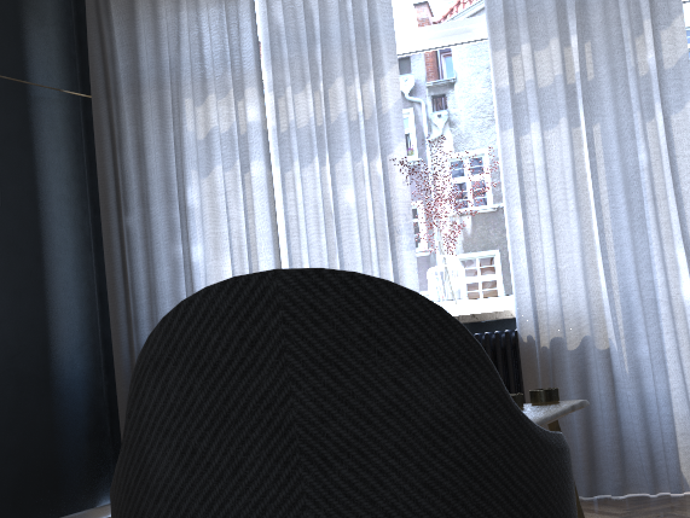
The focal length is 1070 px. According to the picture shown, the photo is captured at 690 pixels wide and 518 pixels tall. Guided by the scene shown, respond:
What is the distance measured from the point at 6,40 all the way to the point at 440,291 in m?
2.37

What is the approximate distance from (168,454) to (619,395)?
344 cm

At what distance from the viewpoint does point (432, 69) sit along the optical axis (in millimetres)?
5242

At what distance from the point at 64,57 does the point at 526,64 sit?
2.44 m

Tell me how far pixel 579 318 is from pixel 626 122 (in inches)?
33.5

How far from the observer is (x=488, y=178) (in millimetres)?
5103

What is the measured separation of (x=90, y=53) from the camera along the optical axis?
5.51 meters

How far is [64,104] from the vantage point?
5633 mm

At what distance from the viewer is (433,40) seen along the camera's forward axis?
5.22 metres

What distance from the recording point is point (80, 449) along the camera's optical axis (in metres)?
5.39

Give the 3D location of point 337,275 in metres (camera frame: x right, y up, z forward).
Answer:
(-0.01, -0.02, 1.20)

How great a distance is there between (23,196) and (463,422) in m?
4.35

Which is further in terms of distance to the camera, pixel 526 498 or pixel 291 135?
pixel 291 135

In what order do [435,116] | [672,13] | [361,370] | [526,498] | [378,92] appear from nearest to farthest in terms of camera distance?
[361,370] < [526,498] < [672,13] < [378,92] < [435,116]

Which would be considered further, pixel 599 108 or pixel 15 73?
pixel 15 73

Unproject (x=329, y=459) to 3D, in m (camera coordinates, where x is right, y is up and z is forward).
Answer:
(-0.02, -0.23, 1.21)

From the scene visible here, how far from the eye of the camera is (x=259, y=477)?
48.2 inches

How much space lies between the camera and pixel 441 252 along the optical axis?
518cm

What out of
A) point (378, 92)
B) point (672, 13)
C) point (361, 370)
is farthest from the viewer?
point (378, 92)

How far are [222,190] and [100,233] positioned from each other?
81 centimetres

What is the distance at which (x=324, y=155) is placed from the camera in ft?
16.3

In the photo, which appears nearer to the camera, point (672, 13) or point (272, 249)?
point (672, 13)

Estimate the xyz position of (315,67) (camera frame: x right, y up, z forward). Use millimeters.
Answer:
(-129, 885, 5011)
